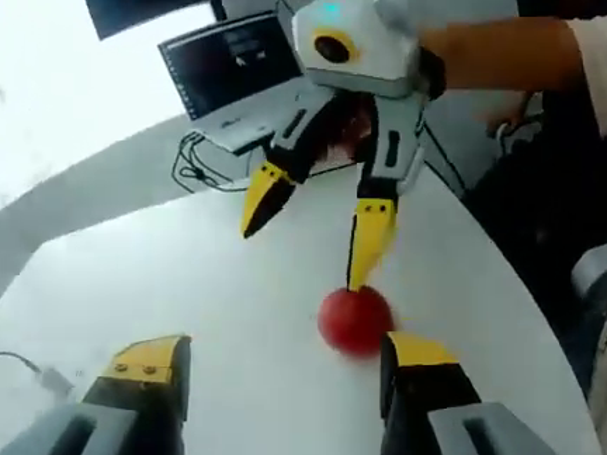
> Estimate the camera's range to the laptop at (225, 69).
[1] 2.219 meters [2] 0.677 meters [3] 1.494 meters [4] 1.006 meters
2
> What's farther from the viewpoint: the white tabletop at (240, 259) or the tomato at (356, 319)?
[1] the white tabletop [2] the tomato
1
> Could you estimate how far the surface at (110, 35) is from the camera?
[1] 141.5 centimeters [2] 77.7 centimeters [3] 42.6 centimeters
3
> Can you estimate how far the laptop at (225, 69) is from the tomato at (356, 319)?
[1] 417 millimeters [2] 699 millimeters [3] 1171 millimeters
2
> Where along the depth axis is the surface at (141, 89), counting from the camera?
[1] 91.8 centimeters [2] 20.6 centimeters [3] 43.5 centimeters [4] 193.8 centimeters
1
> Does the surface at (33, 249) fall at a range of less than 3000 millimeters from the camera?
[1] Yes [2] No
1
